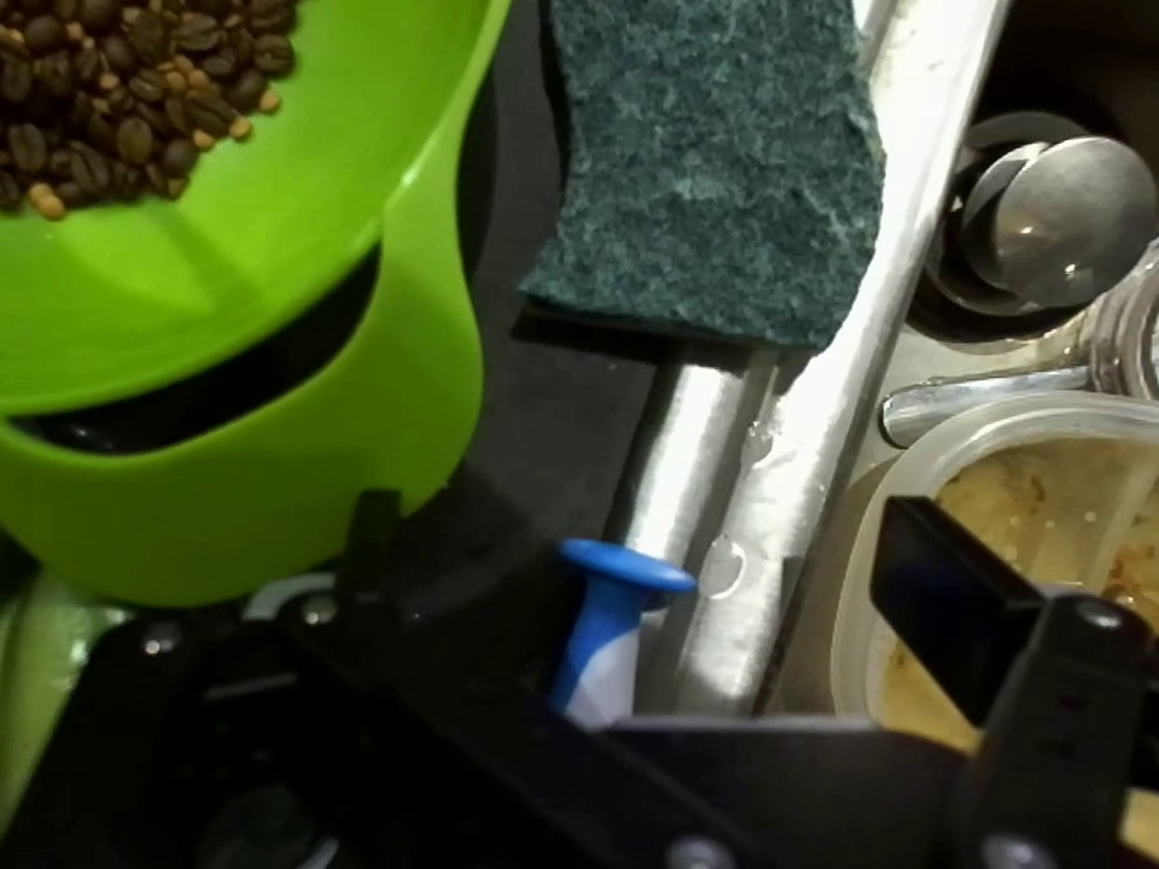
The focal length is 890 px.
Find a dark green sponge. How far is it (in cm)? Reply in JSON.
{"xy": [722, 188], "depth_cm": 18.5}
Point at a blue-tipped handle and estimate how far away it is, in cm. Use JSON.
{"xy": [625, 575], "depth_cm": 18.1}
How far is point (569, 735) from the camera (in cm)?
8.6
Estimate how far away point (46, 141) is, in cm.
20.7
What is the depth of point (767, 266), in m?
0.183
